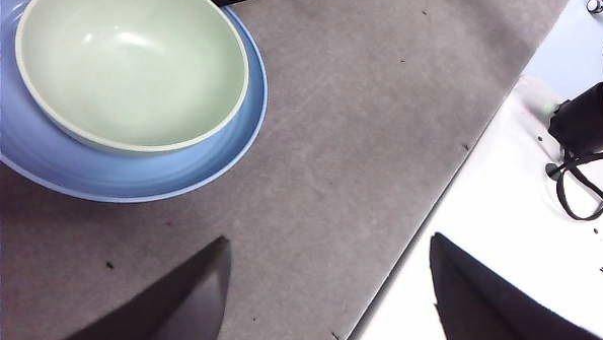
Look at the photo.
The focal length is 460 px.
(1) If you want to line up with the plate located at (203,167), is it a left or a right move? Tell me briefly.
Solution: Confirmed: left.
(2) Report the depth value at the plate located at (203,167). Tell me briefly.
Solution: Depth: 30.6 cm.
